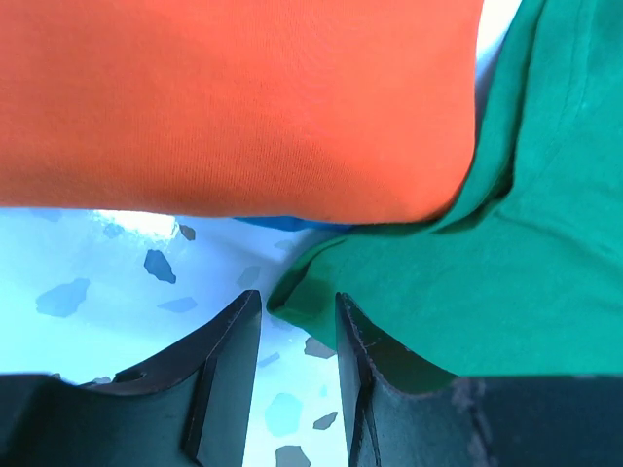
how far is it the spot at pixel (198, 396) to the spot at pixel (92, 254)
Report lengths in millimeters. About 101 millimeters, straight-line.
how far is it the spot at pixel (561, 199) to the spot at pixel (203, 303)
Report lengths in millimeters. About 169 millimeters, straight-line.
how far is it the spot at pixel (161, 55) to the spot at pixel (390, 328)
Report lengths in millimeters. About 142 millimeters, straight-line.
